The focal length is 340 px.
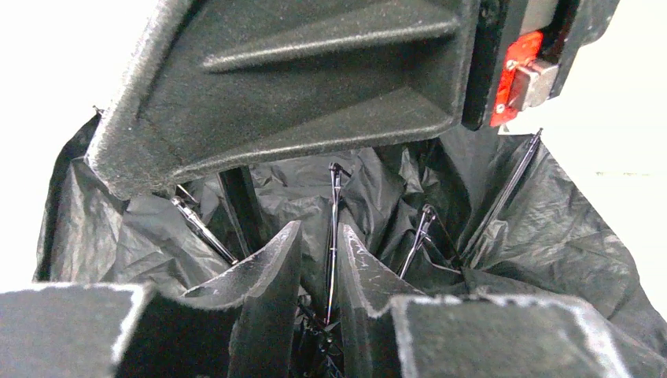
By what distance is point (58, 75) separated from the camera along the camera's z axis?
347 millimetres

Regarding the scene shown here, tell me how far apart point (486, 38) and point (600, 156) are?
45.8cm

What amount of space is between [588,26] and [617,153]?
0.459 m

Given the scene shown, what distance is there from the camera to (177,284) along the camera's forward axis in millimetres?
261

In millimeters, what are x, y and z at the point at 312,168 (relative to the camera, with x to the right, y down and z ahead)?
(-18, -20, 305)

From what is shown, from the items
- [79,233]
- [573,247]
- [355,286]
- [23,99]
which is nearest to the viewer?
[355,286]

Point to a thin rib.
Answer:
[332,228]

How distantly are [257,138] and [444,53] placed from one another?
0.043 meters

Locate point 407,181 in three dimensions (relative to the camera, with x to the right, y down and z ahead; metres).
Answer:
(0.061, -0.008, 0.280)

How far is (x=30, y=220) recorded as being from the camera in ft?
1.305

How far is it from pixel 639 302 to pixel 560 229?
65 millimetres

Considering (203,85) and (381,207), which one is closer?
(203,85)

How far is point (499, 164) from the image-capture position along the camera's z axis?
0.277 meters

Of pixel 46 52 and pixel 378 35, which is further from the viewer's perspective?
pixel 46 52

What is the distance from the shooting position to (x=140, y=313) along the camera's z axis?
33 mm

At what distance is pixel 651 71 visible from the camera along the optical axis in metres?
0.453

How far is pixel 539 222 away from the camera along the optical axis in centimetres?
26.0

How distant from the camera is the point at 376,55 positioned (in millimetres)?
72
